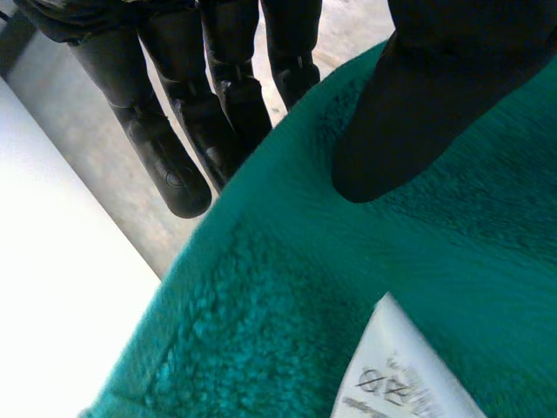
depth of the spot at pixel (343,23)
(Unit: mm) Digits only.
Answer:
681
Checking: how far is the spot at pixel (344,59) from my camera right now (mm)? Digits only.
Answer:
669
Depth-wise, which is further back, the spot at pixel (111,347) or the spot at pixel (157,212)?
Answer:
spot at pixel (157,212)
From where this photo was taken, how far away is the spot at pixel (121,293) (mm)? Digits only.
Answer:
675
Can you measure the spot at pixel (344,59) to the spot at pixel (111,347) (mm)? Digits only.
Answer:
691
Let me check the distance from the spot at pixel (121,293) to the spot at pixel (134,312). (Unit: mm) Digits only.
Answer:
49
